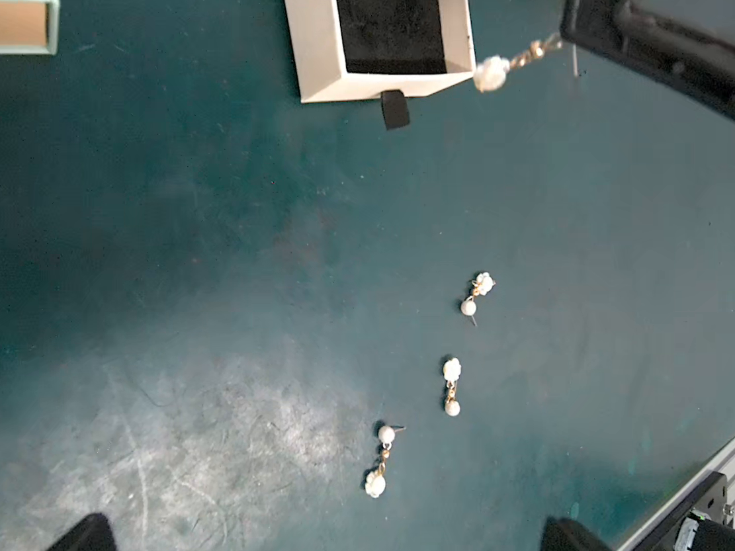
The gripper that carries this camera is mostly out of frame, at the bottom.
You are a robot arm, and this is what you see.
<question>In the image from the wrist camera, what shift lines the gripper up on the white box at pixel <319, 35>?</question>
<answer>Needs 0 inches left and 4 inches up to point at the white box at pixel <319, 35>.</answer>
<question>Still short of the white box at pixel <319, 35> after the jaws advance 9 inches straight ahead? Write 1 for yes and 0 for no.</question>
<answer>0</answer>
